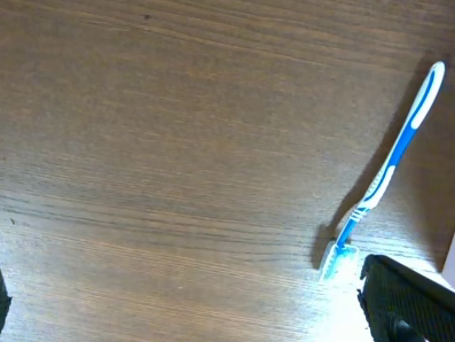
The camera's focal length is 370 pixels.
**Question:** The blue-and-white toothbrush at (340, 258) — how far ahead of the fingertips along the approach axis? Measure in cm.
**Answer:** 16.3 cm

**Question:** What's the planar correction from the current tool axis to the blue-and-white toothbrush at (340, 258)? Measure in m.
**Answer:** right by 0.126 m, down by 0.145 m

